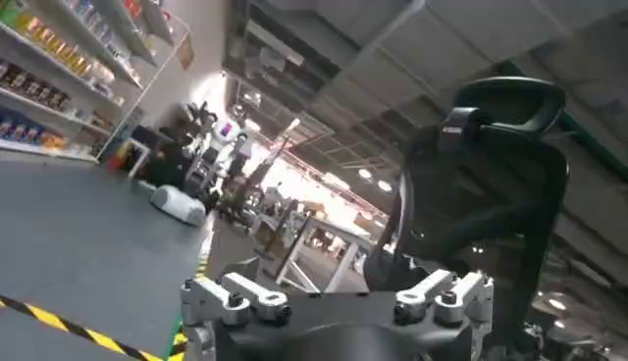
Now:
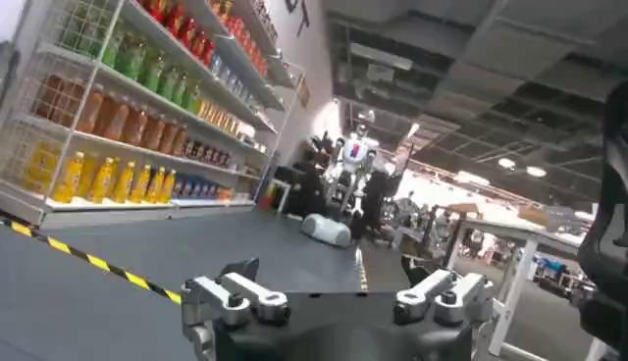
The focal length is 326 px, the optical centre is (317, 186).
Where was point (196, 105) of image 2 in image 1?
[20, 19]
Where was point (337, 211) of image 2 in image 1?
[195, 187]
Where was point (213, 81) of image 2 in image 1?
[57, 2]
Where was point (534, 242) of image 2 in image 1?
[356, 245]
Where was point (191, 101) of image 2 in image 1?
[11, 12]
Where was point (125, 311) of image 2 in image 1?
out of view
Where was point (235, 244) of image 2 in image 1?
[50, 204]
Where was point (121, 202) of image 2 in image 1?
out of view
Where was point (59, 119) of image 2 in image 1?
out of view
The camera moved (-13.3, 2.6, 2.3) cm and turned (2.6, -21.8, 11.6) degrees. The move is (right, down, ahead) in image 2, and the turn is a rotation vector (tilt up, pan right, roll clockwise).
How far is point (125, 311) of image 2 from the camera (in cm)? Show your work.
Same point in image 1: out of view, so can't triangulate
Depth ≈ 99.7 cm
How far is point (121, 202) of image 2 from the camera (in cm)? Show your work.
Same point in image 1: out of view, so can't triangulate
Depth ≈ 182.4 cm
